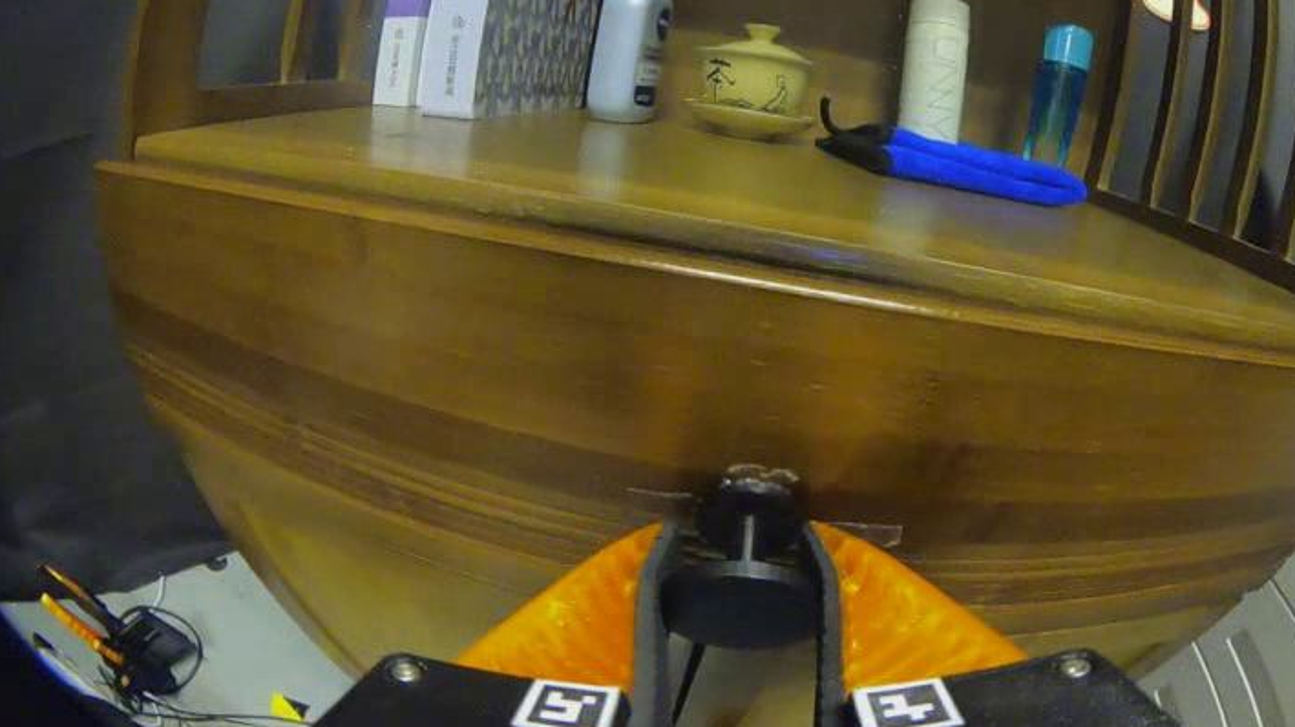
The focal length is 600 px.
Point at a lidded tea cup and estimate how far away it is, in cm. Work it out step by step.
Position in the image: (755, 83)
Opposite edges: (696, 82), (806, 82)
Apparent size = 806 - 696 = 110 px
Actual size: about 6.7 cm
Distance from the camera = focal length * actual size / apparent size = 600 * 6.7 / 110 = 36.5 cm
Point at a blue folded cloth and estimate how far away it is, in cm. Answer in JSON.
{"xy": [967, 165], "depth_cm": 30.1}
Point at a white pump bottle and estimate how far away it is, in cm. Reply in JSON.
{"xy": [936, 46], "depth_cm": 35.6}
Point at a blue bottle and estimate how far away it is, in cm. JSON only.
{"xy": [1058, 92], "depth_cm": 35.2}
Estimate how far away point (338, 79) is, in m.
0.27
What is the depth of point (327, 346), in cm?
14.5
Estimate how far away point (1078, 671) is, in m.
0.06
